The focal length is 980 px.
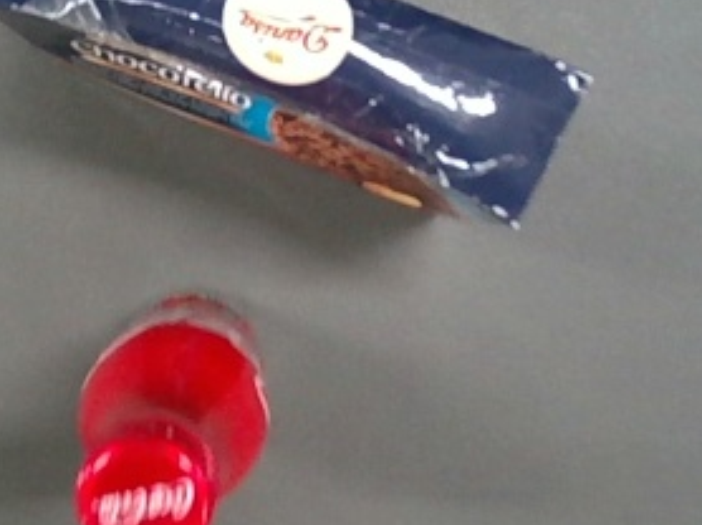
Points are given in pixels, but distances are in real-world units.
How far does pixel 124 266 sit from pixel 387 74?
15.8cm

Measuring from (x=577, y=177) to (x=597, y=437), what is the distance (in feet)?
0.333

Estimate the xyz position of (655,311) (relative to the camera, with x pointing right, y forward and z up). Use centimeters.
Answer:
(11.6, 38.9, -1.9)

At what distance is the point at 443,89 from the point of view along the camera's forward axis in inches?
9.84

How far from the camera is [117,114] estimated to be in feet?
1.183

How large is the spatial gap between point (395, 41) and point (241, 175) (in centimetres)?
13.3

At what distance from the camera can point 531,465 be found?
1.271 ft

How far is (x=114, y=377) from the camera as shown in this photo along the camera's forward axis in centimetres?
23.3

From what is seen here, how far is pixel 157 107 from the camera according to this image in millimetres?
361

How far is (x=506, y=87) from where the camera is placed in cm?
25.3

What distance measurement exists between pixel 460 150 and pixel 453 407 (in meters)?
0.155

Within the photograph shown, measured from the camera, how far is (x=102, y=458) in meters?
0.189

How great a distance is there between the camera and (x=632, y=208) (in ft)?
1.264

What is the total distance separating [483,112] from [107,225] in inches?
6.63

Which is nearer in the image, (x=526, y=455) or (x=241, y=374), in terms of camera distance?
(x=241, y=374)

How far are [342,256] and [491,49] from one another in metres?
0.137

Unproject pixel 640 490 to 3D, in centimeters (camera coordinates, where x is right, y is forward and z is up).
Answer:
(11.2, 39.3, -9.0)

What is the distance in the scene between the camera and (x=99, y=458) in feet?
0.621

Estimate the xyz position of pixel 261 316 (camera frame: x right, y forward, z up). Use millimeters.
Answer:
(-35, 371, -21)

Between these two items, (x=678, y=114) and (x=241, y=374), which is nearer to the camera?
(x=241, y=374)
